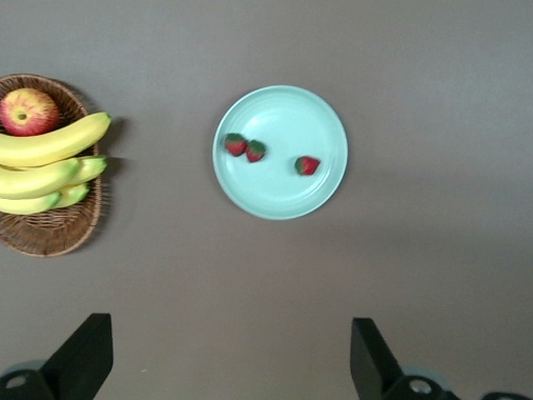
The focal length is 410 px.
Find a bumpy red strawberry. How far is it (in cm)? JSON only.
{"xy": [255, 151], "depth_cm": 61.2}
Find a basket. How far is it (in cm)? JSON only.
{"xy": [49, 234], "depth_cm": 65.7}
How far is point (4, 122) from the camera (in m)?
0.567
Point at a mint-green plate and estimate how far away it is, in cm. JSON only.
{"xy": [288, 118], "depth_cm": 62.1}
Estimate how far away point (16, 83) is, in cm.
59.8
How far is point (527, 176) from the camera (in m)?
0.629
